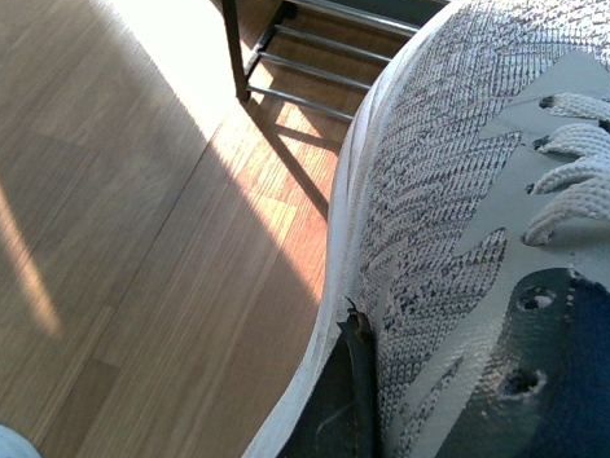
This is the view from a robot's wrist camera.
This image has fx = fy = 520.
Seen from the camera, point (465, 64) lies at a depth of 118 millimetres.
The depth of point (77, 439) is 513 millimetres.
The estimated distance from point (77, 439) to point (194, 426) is 113 millimetres.
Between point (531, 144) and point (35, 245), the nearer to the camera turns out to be point (531, 144).
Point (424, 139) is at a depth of 109 millimetres.
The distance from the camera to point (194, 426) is 522 millimetres.
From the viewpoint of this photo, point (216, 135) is 668 millimetres away.
